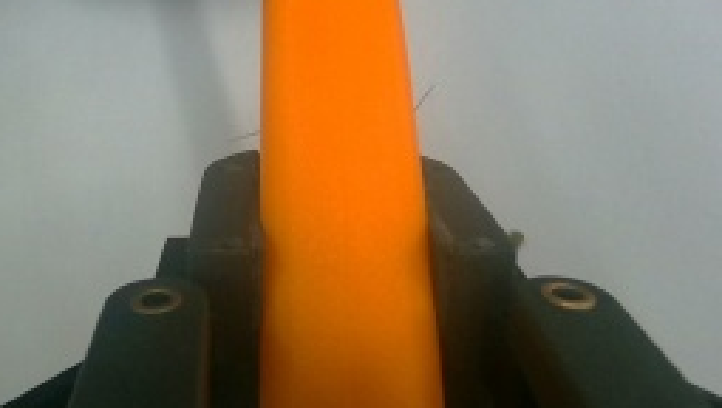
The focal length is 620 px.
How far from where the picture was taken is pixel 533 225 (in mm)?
200

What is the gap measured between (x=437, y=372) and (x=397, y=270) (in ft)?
0.045

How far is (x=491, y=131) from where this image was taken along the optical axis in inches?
8.45

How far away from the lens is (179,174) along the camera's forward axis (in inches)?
7.84

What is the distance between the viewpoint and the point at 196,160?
20.2cm

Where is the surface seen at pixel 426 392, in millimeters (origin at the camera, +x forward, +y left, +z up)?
(76, -8, -23)

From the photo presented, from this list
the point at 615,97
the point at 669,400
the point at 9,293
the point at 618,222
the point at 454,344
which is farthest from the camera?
the point at 615,97

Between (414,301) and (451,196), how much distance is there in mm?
20

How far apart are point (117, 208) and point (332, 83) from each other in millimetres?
126

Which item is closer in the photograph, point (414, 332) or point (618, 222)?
point (414, 332)

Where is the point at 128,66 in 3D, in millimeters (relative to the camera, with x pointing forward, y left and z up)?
(216, 85, 50)

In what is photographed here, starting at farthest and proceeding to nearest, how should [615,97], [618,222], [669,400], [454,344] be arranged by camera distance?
[615,97] → [618,222] → [454,344] → [669,400]

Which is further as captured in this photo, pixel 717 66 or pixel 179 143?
pixel 717 66

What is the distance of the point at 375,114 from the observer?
0.298ft

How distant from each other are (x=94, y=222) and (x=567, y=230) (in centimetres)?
14.9

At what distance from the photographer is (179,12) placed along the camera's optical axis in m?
0.229

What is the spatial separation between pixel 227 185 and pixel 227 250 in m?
0.020

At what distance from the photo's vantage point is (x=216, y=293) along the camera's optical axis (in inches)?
3.00

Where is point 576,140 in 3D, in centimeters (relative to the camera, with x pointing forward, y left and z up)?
(21.6, -7.0, 2.1)

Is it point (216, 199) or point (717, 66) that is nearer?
point (216, 199)

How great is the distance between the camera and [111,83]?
8.38 inches

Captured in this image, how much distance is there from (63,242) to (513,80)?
0.162 metres

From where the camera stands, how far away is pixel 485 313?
0.262ft
